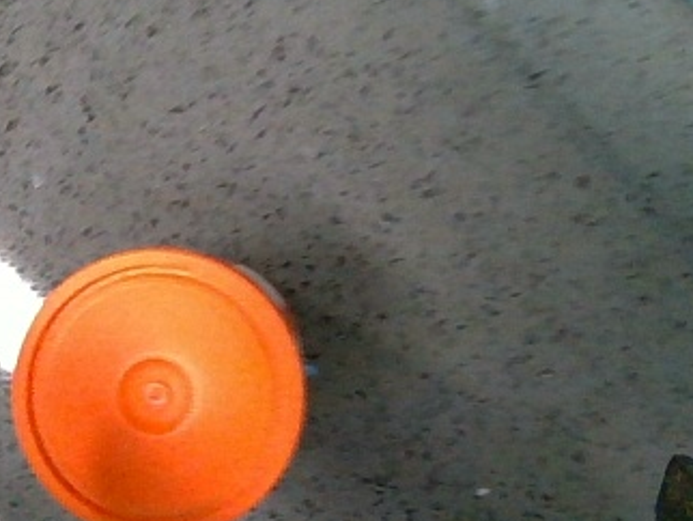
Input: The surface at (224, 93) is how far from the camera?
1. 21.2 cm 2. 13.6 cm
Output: 1
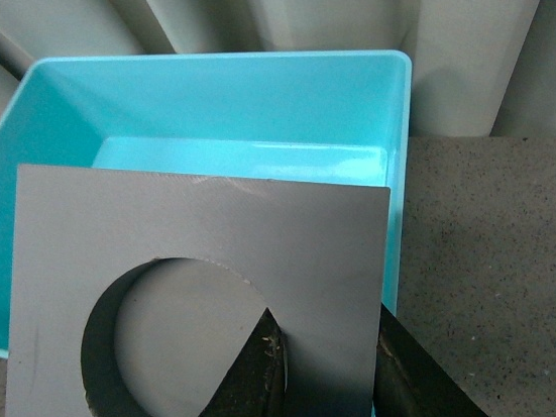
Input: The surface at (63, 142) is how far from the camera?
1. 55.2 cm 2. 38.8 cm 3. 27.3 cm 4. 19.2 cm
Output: 2
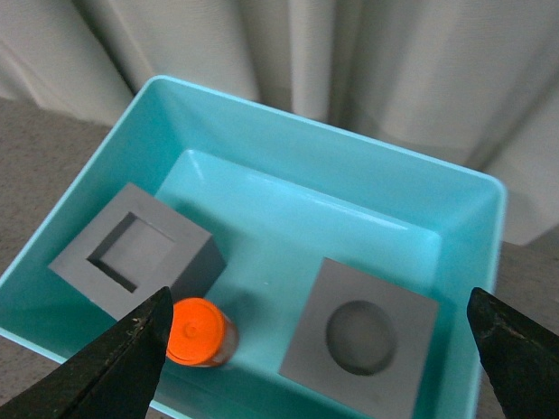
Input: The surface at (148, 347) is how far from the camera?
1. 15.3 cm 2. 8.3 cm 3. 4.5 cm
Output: 2
